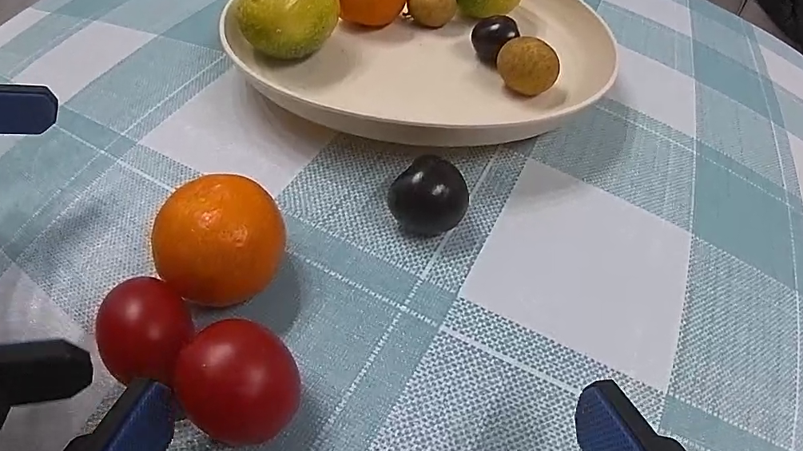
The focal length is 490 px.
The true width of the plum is 3 cm.
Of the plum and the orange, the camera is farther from the plum.
